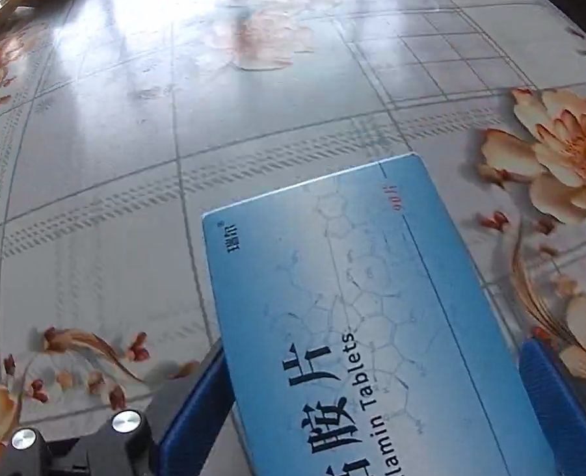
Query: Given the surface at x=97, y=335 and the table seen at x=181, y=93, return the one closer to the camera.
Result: the surface at x=97, y=335
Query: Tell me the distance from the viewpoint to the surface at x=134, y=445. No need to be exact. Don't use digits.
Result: seven centimetres
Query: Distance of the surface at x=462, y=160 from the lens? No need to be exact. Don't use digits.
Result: seventeen centimetres
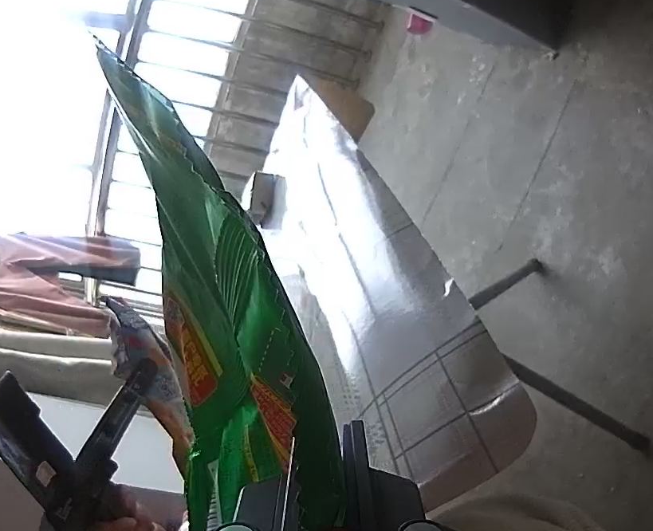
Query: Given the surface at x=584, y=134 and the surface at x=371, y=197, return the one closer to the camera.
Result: the surface at x=371, y=197
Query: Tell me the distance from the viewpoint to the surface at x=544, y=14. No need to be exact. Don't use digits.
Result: eighty centimetres
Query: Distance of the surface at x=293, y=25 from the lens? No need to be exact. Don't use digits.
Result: two hundred one centimetres
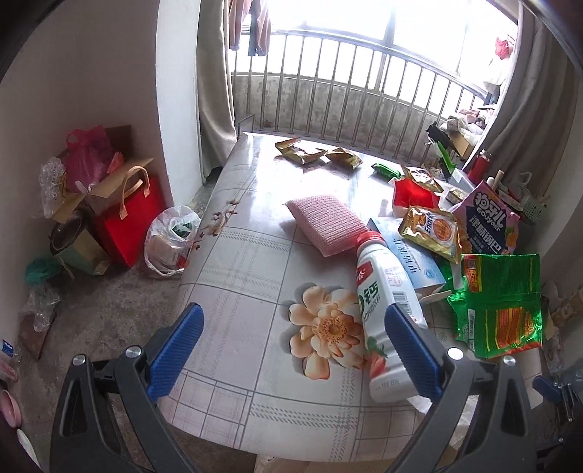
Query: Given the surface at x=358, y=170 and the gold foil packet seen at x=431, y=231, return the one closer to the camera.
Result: the gold foil packet seen at x=431, y=231
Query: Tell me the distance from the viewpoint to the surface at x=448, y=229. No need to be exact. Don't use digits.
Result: twenty-eight centimetres
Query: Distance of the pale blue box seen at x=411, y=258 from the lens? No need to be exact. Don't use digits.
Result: twenty-six centimetres
